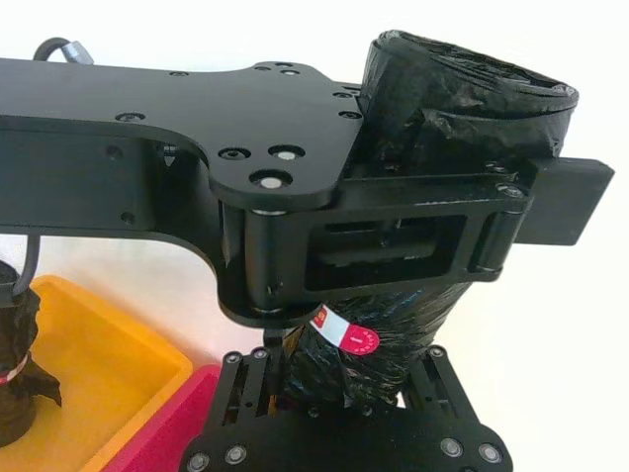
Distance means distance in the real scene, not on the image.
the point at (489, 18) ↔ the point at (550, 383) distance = 216 mm.
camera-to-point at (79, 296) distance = 365 mm.
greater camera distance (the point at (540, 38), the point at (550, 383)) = The point at (550, 383).
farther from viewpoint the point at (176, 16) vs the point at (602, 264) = The point at (176, 16).
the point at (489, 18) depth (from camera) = 188 mm.
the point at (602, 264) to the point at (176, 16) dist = 296 mm.
